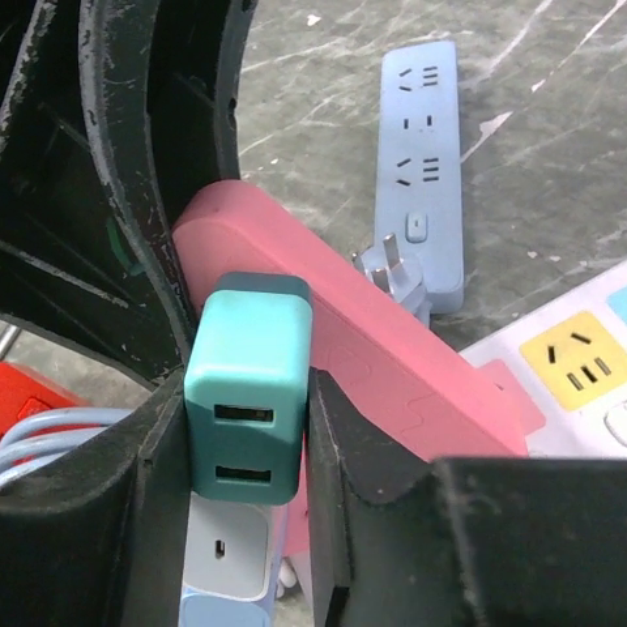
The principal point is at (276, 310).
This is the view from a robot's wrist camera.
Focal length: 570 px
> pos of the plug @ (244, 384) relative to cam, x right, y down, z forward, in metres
(-0.007, 0.015, 0.117)
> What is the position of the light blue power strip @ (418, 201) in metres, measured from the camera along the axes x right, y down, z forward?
(0.074, -0.057, 0.296)
